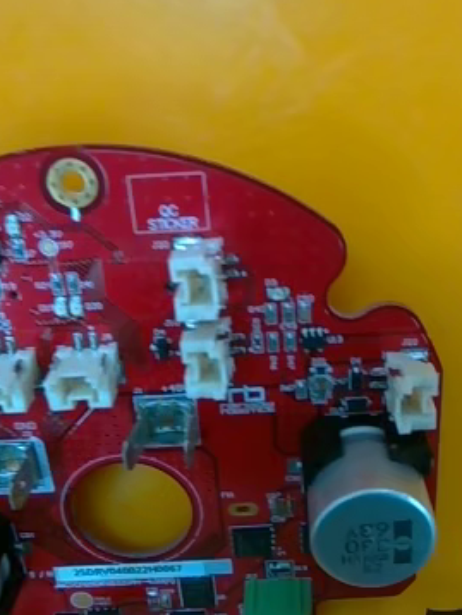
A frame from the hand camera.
[INFO] the red circuit board @ (143, 385) z-depth: 0.092 meters
[INFO] the surface at (270, 540) camera depth: 0.101 meters
[INFO] nearer of the surface at (95, 547) and the surface at (421, 442): the surface at (421, 442)
